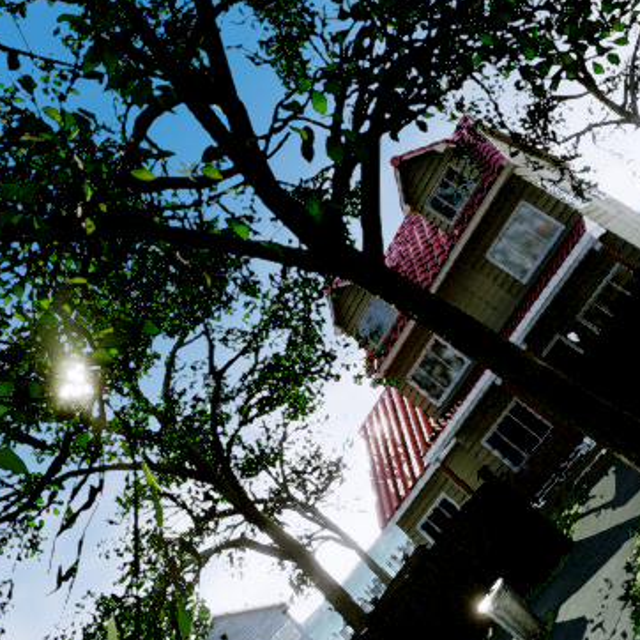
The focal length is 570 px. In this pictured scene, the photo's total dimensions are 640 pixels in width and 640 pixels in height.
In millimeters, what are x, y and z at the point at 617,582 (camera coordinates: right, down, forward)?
(4404, 3762, 8753)

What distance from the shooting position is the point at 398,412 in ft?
73.9

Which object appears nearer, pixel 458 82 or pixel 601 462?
pixel 458 82

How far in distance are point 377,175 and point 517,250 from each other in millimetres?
8047

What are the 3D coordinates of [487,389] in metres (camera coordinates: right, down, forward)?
(4.71, 1.82, 16.02)

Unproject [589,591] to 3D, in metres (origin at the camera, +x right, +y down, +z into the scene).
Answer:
(4.35, 4.24, 9.58)

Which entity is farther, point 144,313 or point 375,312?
point 144,313

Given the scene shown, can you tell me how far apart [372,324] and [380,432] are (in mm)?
6035

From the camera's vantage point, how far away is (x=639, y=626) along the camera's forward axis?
7465 millimetres

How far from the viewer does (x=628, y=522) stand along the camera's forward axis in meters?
9.91

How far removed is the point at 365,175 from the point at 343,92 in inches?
64.5

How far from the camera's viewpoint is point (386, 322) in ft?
62.3

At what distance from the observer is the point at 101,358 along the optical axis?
2467 mm

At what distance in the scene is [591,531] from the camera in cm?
1158

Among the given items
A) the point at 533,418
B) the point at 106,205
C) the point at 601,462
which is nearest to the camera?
the point at 106,205

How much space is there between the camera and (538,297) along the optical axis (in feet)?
45.9

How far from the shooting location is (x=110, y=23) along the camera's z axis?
2.74 meters

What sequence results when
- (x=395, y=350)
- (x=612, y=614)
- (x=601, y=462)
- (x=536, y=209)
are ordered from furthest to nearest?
1. (x=395, y=350)
2. (x=536, y=209)
3. (x=601, y=462)
4. (x=612, y=614)

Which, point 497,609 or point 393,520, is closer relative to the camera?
point 497,609

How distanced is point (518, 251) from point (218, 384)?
10016 millimetres

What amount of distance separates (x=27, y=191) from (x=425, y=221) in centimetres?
1720

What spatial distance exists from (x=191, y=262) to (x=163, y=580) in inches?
701

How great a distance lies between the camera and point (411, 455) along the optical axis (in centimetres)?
2083
